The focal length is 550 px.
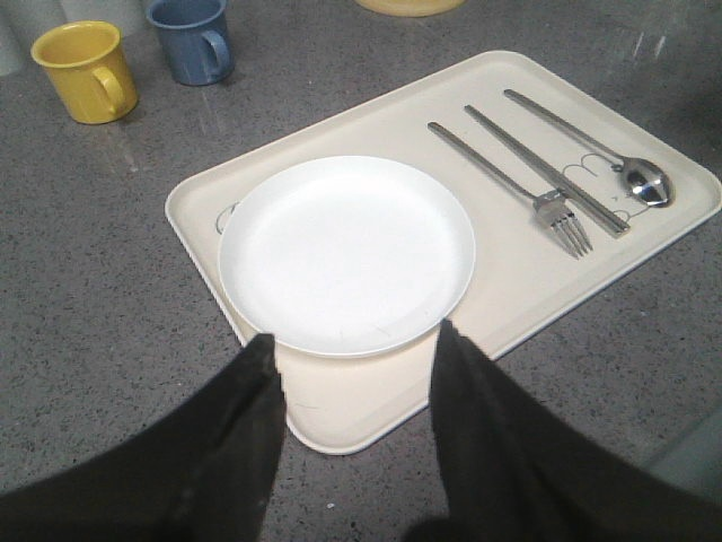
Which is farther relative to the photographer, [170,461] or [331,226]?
[331,226]

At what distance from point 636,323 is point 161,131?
430mm

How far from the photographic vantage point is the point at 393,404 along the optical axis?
33.6cm

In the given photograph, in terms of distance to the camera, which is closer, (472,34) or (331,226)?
(331,226)

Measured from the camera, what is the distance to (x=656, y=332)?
1.194ft

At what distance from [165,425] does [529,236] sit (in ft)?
1.22

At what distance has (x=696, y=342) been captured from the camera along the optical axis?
35.8 centimetres

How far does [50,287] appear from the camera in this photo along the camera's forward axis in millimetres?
408

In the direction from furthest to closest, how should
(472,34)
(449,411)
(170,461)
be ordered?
(472,34) > (449,411) > (170,461)

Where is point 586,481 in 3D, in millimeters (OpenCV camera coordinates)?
(27, 29, 68)

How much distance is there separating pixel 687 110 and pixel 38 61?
1.893 ft

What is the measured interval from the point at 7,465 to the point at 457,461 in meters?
0.33

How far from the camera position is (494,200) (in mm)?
443

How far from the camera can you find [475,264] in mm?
402

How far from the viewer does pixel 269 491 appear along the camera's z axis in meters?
0.11

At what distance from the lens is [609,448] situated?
1.036 ft

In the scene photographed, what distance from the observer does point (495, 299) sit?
1.255 feet

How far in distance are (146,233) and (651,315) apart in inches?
14.70

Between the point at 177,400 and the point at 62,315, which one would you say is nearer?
the point at 177,400

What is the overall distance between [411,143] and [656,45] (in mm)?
297

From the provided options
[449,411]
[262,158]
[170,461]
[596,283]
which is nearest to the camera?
[170,461]

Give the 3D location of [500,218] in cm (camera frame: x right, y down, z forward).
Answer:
(10.7, -2.1, 43.0)

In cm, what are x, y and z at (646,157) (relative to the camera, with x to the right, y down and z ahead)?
(23.9, -7.4, 46.8)
